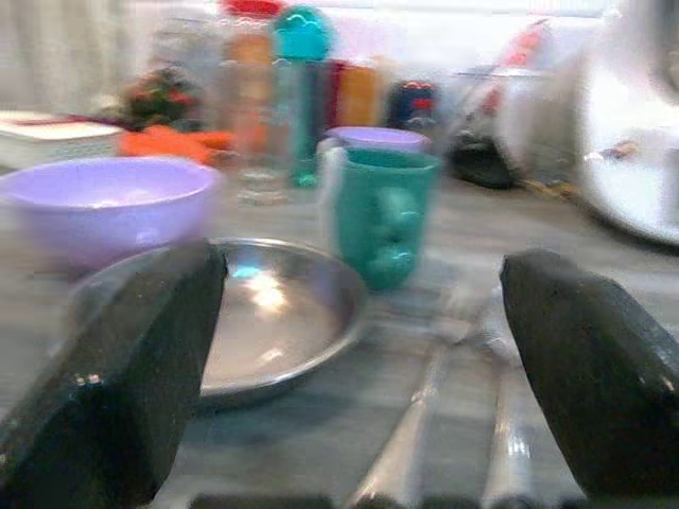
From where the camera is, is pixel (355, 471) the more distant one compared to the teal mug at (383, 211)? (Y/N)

N

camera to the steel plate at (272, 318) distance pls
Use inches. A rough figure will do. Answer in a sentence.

The camera sees the steel plate at (272, 318) at a depth of 10 inches.

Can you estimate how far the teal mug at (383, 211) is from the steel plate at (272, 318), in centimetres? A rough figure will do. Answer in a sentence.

The segment joining the steel plate at (272, 318) and the teal mug at (383, 211) has a length of 9 centimetres.

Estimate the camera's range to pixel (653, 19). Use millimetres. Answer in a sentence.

Pixel (653, 19) lies at roughly 496 millimetres from the camera.

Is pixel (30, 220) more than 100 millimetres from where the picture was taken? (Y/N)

Y

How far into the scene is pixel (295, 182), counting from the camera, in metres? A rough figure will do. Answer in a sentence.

From the viewpoint of this photo, pixel (295, 182) is 0.54 metres away.

